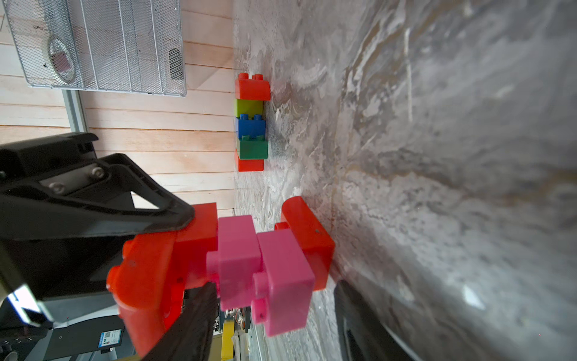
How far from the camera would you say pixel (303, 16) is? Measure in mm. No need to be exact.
129 millimetres.
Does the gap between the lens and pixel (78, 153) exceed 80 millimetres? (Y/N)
Y.
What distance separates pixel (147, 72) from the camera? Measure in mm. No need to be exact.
503 millimetres.
